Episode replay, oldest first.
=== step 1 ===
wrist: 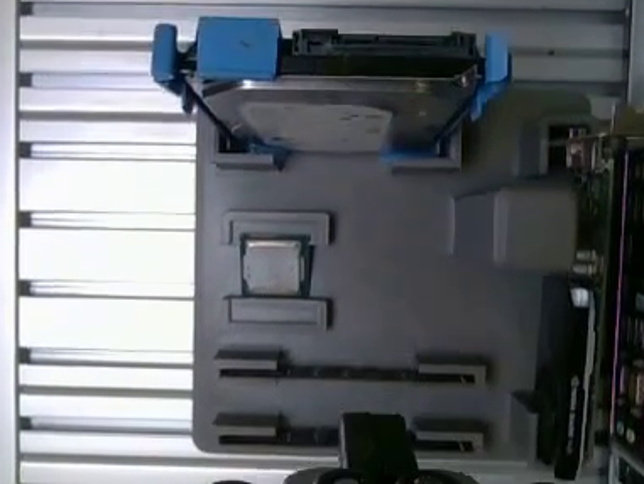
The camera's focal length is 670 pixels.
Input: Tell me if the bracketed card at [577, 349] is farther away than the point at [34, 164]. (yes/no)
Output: No
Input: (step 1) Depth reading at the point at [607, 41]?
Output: 14.5 inches
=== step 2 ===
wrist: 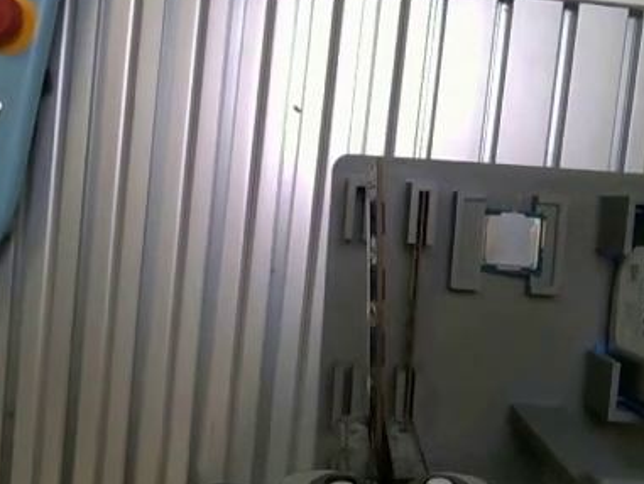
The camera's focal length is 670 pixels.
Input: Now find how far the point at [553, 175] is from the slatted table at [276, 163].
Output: 6.5 inches
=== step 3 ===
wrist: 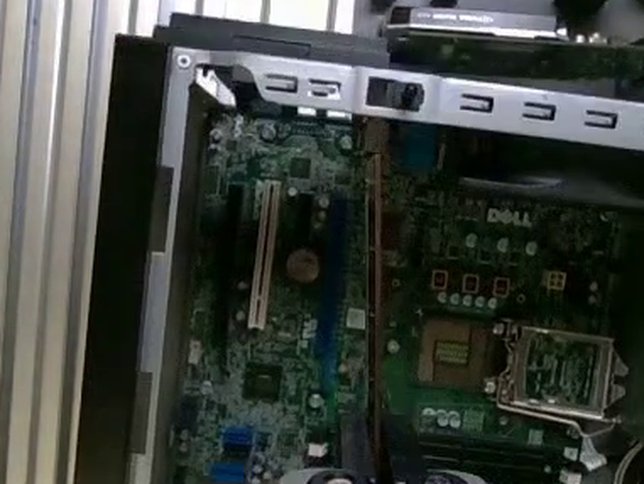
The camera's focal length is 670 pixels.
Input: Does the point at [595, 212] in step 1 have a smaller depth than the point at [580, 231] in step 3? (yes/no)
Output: Yes
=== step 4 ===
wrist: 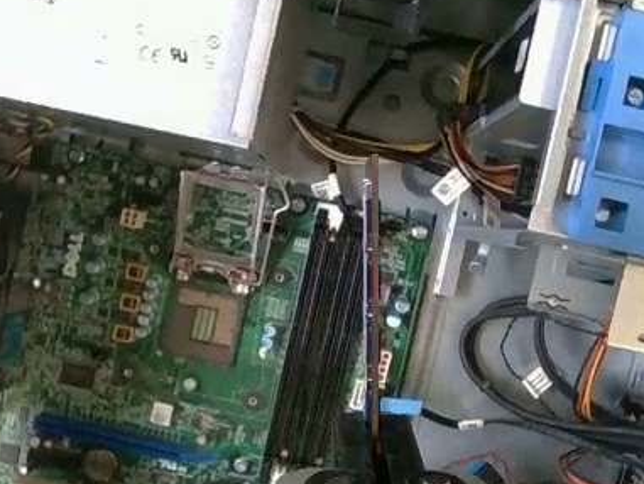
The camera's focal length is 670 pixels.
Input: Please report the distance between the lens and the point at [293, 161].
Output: 15.7 inches
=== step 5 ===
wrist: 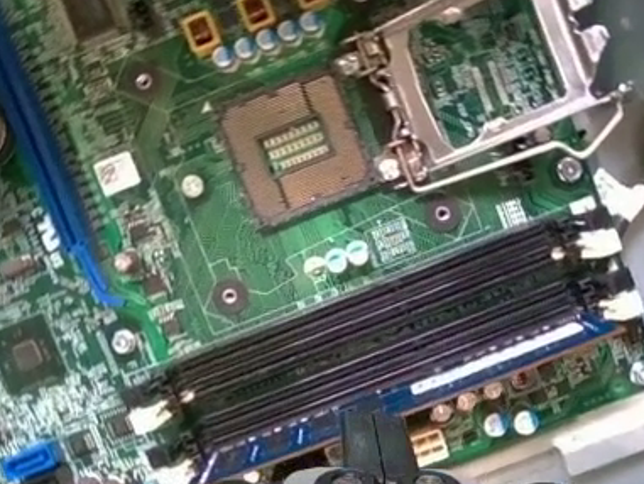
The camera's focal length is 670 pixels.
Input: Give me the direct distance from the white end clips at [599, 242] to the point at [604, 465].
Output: 3.5 inches
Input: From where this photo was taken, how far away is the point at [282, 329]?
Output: 8.5 inches
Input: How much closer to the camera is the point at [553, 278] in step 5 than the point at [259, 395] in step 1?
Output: 6.2 inches
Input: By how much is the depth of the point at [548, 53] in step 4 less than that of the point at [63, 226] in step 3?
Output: 6.6 inches
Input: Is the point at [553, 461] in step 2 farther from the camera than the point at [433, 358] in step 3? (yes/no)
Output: No
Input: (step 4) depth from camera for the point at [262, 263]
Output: 15.1 inches
